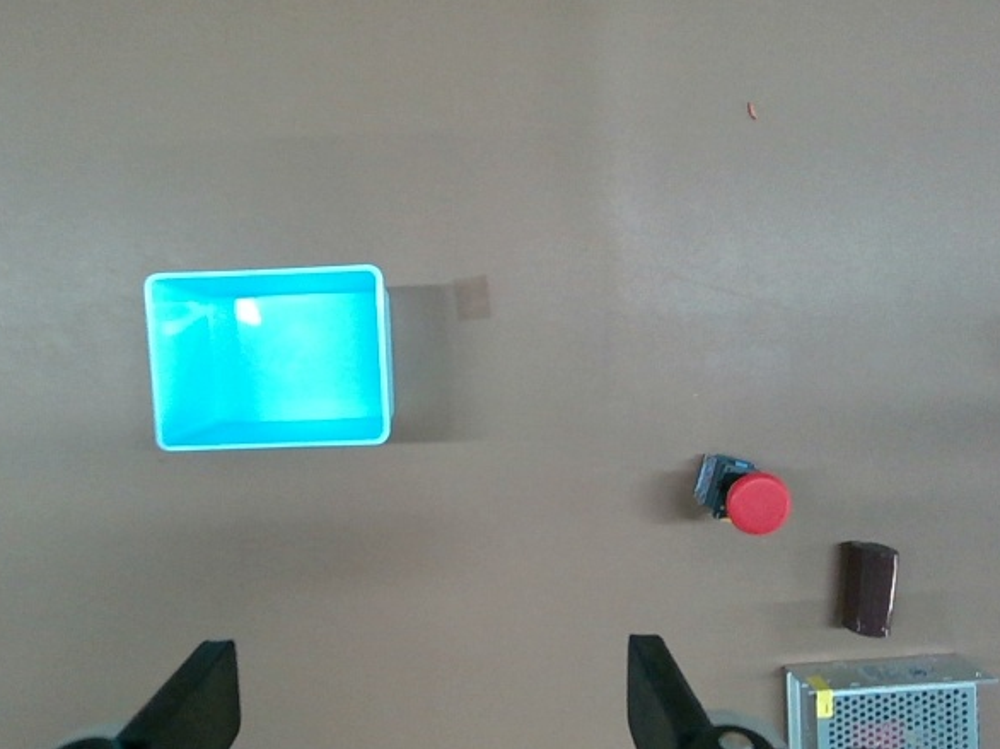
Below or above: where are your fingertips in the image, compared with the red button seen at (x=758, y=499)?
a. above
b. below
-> b. below
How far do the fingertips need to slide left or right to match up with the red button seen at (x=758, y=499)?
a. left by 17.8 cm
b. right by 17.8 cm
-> b. right by 17.8 cm
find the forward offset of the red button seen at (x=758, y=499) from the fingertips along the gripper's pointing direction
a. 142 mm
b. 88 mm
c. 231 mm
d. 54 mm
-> c. 231 mm
